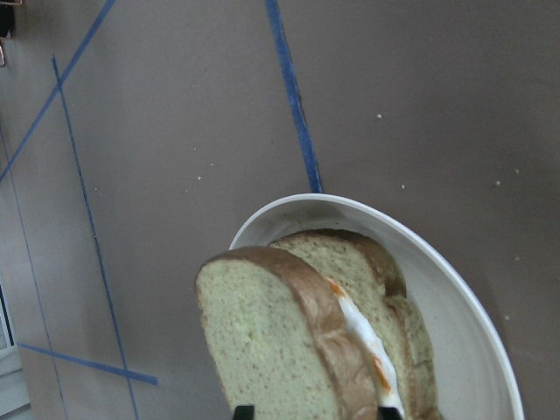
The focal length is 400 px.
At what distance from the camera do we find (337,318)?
179 millimetres

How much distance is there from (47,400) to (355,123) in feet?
3.412

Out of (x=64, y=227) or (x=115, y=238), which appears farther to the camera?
(x=64, y=227)

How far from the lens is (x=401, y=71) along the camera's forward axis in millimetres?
200

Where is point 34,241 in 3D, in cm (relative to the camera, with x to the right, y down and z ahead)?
(-48.1, 6.3, 78.8)

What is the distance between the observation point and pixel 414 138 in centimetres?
20.1

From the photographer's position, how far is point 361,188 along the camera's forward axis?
0.226 metres

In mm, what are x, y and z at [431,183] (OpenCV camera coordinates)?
(74, -12, 198)

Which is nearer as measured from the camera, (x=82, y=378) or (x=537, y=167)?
(x=537, y=167)

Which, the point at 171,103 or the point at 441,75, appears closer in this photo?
the point at 441,75

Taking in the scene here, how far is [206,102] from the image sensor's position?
31.8 centimetres

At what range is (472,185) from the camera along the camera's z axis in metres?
0.184

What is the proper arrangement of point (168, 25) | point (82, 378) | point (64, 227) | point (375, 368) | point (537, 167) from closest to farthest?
point (537, 167)
point (375, 368)
point (168, 25)
point (64, 227)
point (82, 378)

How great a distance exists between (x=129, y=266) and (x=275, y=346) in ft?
1.117

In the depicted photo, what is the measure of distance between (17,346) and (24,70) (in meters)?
0.826

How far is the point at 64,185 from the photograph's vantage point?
0.600 metres

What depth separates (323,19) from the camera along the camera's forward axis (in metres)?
0.228

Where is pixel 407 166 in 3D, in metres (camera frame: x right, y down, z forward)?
(0.064, -0.021, 0.205)

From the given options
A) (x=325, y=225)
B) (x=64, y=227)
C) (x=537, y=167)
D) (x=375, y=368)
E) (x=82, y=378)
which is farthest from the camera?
(x=82, y=378)

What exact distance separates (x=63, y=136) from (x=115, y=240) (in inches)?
7.52

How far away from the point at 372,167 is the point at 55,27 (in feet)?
1.677

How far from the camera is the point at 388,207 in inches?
8.48

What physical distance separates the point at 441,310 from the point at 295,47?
6.69 inches
